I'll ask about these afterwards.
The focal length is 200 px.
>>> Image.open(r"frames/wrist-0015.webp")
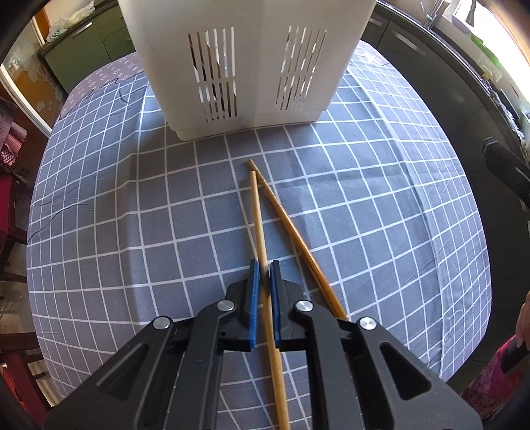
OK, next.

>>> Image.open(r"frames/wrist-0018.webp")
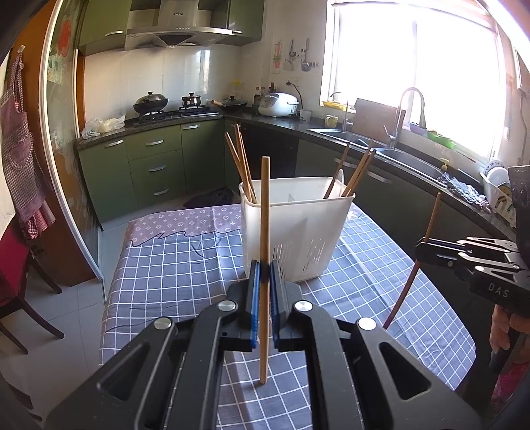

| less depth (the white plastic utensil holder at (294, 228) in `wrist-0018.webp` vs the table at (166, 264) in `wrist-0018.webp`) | The white plastic utensil holder. |
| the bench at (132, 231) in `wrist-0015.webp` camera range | 13.3 cm. |
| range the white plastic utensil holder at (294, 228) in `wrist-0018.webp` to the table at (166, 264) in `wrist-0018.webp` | 24.3 cm. |
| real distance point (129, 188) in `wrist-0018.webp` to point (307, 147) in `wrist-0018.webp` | 139.9 cm. |
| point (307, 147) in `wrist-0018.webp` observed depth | 105.0 cm. |
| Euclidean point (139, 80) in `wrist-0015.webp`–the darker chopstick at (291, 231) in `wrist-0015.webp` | 26.2 cm. |
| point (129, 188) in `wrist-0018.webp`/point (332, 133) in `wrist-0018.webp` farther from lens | Point (129, 188) in `wrist-0018.webp`. |
